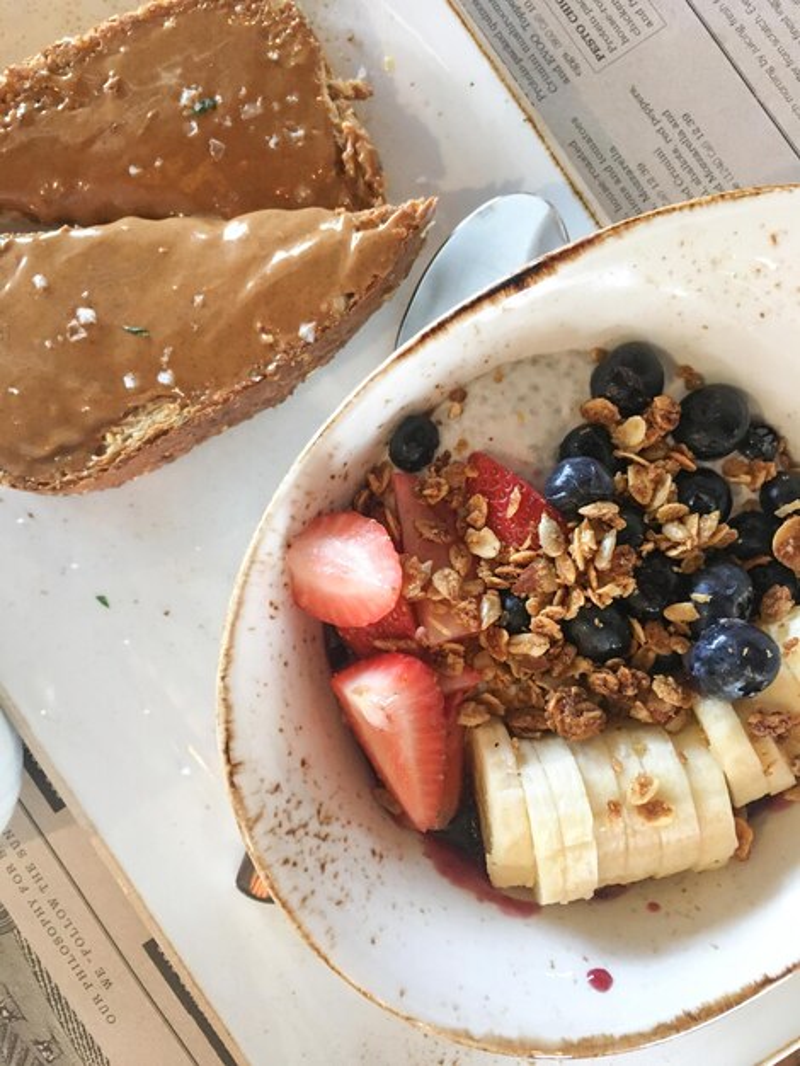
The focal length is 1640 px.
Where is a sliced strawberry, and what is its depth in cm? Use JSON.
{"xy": [400, 729], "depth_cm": 30.2}
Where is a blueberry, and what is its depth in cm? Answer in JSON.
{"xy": [732, 659], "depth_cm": 30.0}
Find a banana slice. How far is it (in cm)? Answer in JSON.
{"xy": [501, 808], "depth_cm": 30.4}
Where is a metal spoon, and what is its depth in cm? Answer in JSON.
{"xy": [451, 285], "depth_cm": 33.7}
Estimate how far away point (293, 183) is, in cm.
32.3
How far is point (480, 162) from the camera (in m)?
0.340
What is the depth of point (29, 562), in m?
0.342
